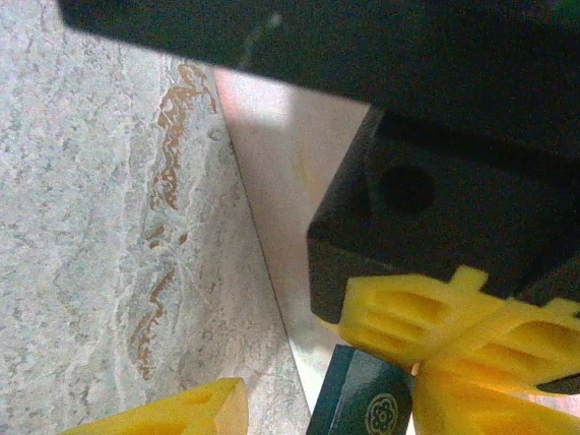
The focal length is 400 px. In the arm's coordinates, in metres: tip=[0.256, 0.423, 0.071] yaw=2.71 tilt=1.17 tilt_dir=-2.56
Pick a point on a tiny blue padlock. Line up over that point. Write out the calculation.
Tiny blue padlock: at (361, 412)
Spot straight below the gripper: (330, 394)
Offset right in the image ≈ -0.001 m
Offset up in the image ≈ -0.004 m
Image right, in the arm's axes = (cos(yaw), sin(yaw)) = (cos(2.71), sin(2.71)) = (-0.908, 0.418)
Image up, in the arm's axes = (-sin(yaw), cos(yaw)) = (-0.418, -0.908)
Move = offset right * image right + offset up * image up = -0.001 * (-0.908, 0.418) + (-0.004) * (-0.418, -0.908) = (0.003, 0.003) m
Goal = tip + move = (0.256, 0.423) + (0.003, 0.003) = (0.259, 0.426) m
Length of the move = sqrt(0.003^2 + 0.003^2) = 0.004 m
Lined up already (within 0.02 m)? 0.004 < 0.02, so yes
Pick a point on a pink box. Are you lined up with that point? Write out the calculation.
Pink box: at (286, 203)
Spot straight below the gripper: (330, 394)
Offset right in the image ≈ 0.030 m (measured parallel to the ground, though from here the point appears left of the landing spot)
Offset up in the image ≈ 0.086 m
Image right, in the arm's axes = (cos(yaw), sin(yaw)) = (cos(2.71), sin(2.71)) = (-0.908, 0.418)
Image up, in the arm's axes = (-sin(yaw), cos(yaw)) = (-0.418, -0.908)
Move = offset right * image right + offset up * image up = 0.030 * (-0.908, 0.418) + 0.086 * (-0.418, -0.908) = (-0.063, -0.066) m
Goal = tip + move = (0.256, 0.423) + (-0.063, -0.066) = (0.193, 0.357) m
Length of the move = sqrt((-0.063)^2 + (-0.066)^2) = 0.091 m
Lined up (within 0.02 m)? 0.091 >= 0.02, so no
